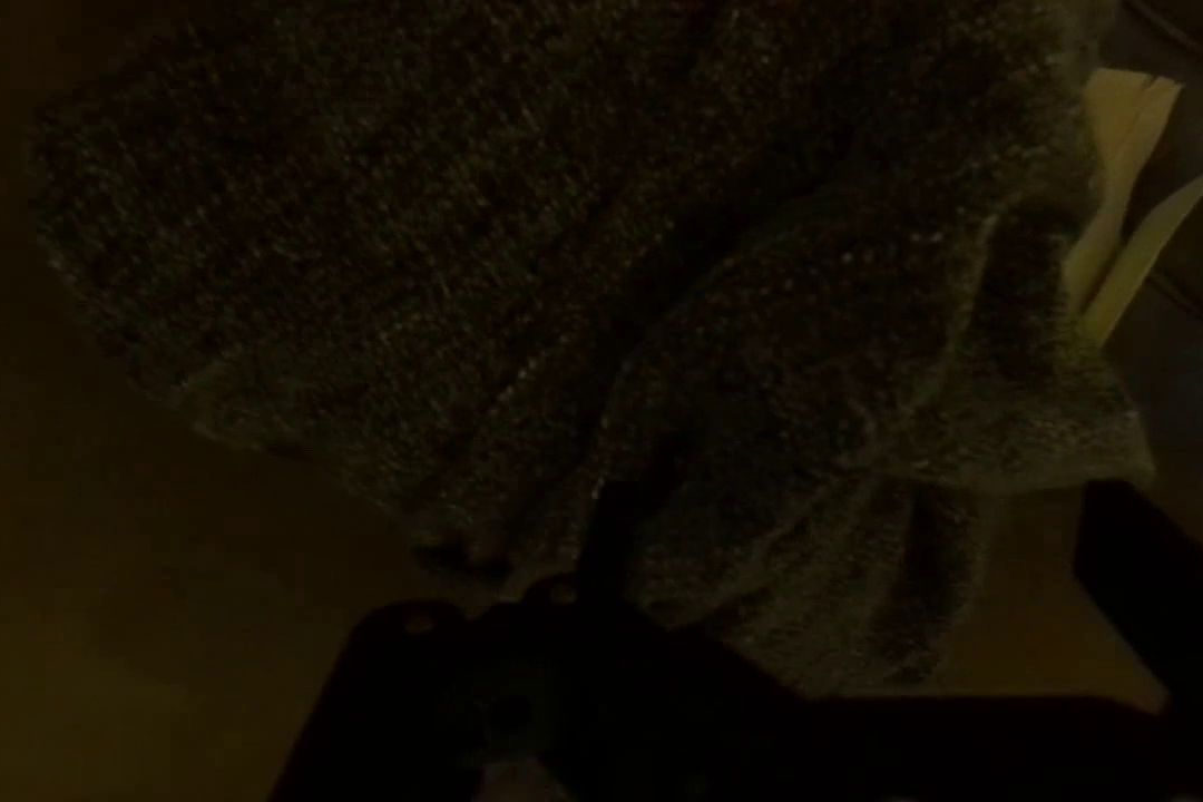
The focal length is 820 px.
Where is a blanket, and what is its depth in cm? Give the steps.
Location: (526, 246)
Edge pixels: (111, 348), (1093, 348)
Size in the image = 1093 - 111 = 982 px
Actual size ~ 25.6 cm
Depth = focal length * actual size / size in the image = 820 * 25.6 / 982 = 21.4 cm
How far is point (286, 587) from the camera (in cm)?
30.7
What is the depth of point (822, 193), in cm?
20.0
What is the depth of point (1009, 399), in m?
0.210
